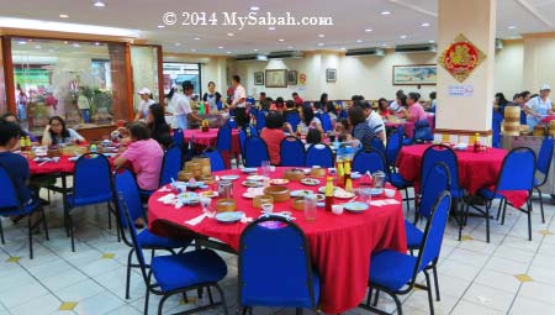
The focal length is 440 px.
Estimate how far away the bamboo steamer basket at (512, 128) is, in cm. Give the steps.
Opposite edges: (503, 128), (520, 128)
Actual size ≈ 23.0 cm
Size in the image = 520 - 503 = 17 px
Depth = focal length × actual size / size in the image = 440 × 23.0 / 17 = 595.3 cm
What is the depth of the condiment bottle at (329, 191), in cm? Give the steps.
Opposite edges: (330, 176), (328, 211)
Actual size ≈ 21.5 cm
Size in the image = √((330 - 328)² + (211 - 176)²) = 35 px
Depth = focal length × actual size / size in the image = 440 × 21.5 / 35 = 270.3 cm
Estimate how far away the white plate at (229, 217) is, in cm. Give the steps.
Opposite edges: (215, 217), (243, 216)
Actual size ≈ 16.5 cm
Size in the image = √((243 - 215)² + (217 - 216)²) = 28 px
Depth = focal length × actual size / size in the image = 440 × 16.5 / 28 = 259.3 cm
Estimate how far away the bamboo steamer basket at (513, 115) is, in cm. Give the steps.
Opposite edges: (512, 105), (512, 122)
Actual size ≈ 22.6 cm
Size in the image = 122 - 105 = 17 px
Depth = focal length × actual size / size in the image = 440 × 22.6 / 17 = 584.9 cm
